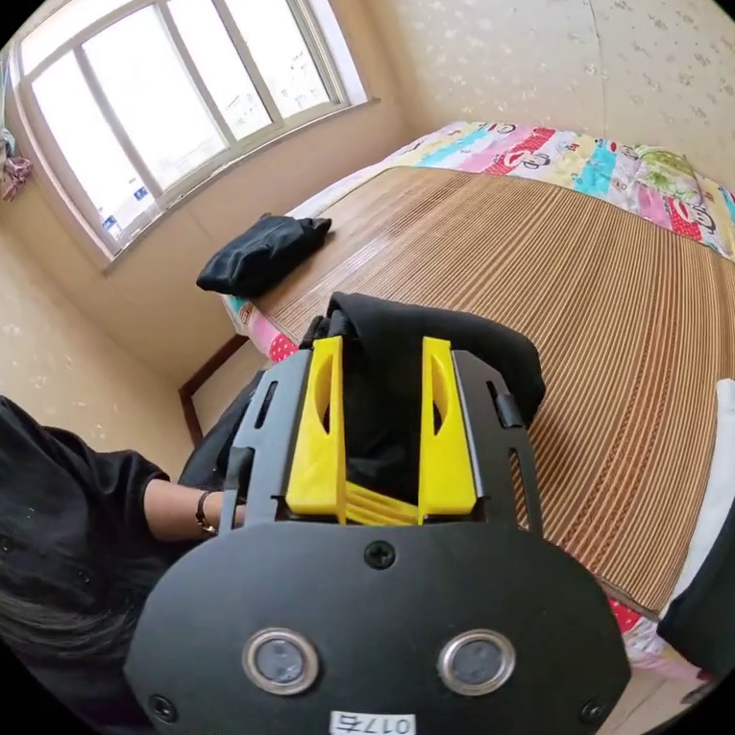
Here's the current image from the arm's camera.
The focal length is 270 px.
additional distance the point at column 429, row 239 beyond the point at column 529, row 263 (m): 0.133
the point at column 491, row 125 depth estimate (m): 0.952
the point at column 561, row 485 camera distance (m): 0.242
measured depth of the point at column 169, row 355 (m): 1.288
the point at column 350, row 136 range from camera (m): 1.212
